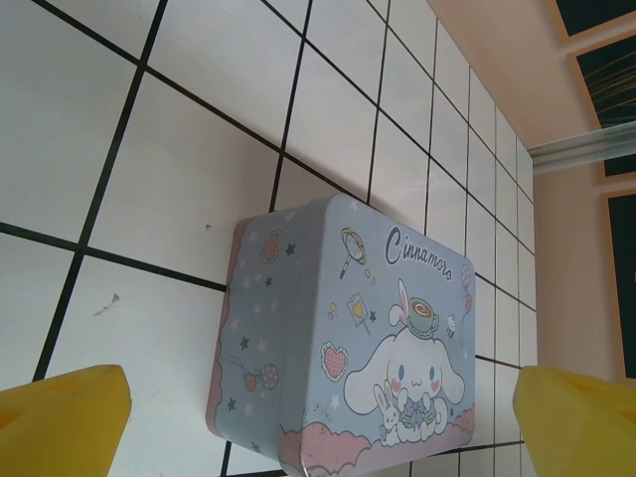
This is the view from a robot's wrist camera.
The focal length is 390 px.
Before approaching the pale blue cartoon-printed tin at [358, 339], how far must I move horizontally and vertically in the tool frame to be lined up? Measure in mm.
Aligning the claw with the pale blue cartoon-printed tin at [358, 339] in the tool frame takes 18 millimetres to the right and 53 millimetres down.
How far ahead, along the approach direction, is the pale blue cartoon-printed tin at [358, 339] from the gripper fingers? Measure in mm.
The pale blue cartoon-printed tin at [358, 339] is 79 millimetres ahead.
